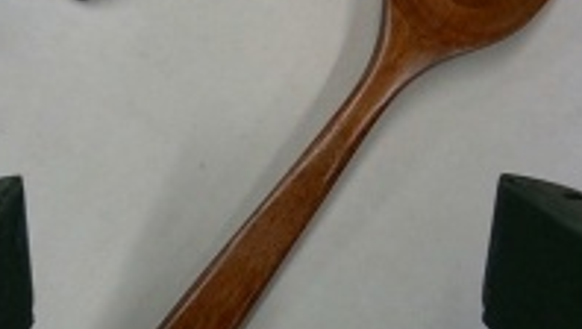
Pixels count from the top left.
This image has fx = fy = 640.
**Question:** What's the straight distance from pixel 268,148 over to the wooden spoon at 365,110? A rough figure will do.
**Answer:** 25 mm

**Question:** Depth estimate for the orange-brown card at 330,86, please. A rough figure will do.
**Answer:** orange-brown card not visible

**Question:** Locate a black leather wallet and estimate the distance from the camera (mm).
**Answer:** not found

